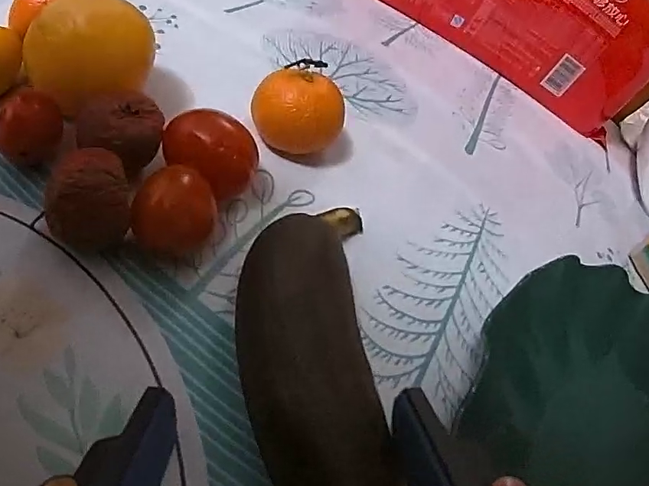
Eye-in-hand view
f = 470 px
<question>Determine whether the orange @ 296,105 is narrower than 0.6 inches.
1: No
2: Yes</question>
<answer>1: No</answer>
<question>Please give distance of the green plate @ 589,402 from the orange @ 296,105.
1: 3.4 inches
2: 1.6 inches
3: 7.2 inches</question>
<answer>3: 7.2 inches</answer>
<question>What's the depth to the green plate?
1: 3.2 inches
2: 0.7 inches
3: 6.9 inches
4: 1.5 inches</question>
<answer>3: 6.9 inches</answer>
